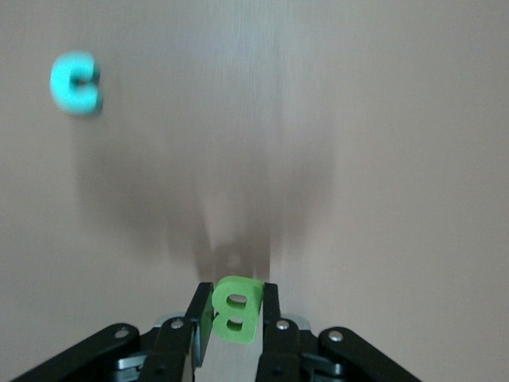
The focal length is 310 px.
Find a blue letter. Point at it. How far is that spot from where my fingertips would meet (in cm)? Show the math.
Where the fingertips would meet: at (237, 311), depth ≈ 16.4 cm
Blue letter: at (75, 82), depth ≈ 15.4 cm
Forward = object depth − fingertip depth = 15.4 − 16.4 = -1.0 cm
Right of the fingertips ≈ -8.1 cm
Down from the fingertips ≈ -11.9 cm
Total distance = √(forward² + right² + down²) = √((-1.0)² + (-8.1)² + (-11.9)²) = 14.4 cm
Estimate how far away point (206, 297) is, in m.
0.145
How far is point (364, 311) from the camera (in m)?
0.185
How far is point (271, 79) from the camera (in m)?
0.164
